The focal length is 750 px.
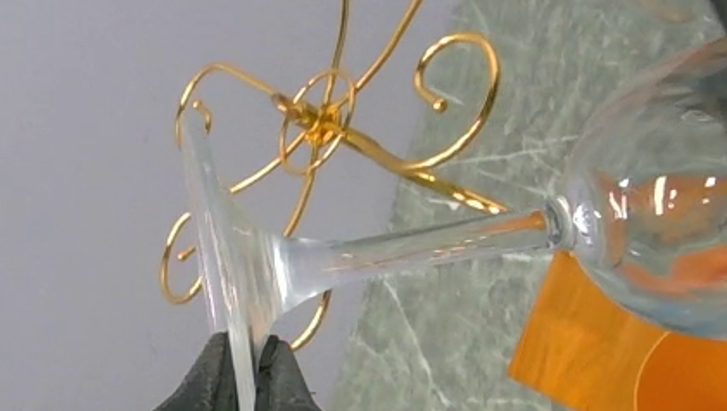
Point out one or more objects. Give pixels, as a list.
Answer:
- curly gold wire rack (334,118)

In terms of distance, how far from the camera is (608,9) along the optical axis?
687 mm

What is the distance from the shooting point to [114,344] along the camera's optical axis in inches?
25.83

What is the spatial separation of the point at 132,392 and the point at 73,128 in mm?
248

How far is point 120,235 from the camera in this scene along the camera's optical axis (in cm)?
65.0

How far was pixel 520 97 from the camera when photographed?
73.0 centimetres

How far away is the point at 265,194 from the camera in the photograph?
0.733 metres

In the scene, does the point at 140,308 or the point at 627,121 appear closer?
the point at 627,121

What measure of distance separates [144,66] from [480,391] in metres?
0.409

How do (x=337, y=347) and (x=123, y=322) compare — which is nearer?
(x=123, y=322)

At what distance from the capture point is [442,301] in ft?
2.354

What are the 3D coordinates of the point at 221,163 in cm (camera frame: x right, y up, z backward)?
(-13.5, 4.0, -70.2)

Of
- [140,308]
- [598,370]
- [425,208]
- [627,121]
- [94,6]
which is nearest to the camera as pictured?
[627,121]

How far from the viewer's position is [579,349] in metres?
0.575

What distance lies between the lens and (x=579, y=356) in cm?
57.3

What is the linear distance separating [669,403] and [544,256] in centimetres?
27.4

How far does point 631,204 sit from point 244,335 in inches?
3.50

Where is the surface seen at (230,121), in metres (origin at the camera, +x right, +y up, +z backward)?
(-0.127, 0.078, -0.703)
